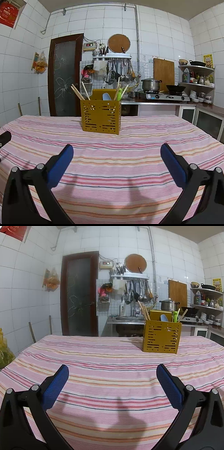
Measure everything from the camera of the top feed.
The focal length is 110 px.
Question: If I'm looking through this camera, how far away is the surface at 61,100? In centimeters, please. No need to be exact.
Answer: about 173 cm

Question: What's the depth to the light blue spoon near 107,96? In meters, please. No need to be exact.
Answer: about 0.44 m

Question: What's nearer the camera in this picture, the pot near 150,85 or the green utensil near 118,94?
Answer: the green utensil

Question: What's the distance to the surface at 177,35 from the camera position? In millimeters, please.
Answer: about 1434 mm

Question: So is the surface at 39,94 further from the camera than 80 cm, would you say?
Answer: yes

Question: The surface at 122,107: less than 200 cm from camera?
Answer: yes

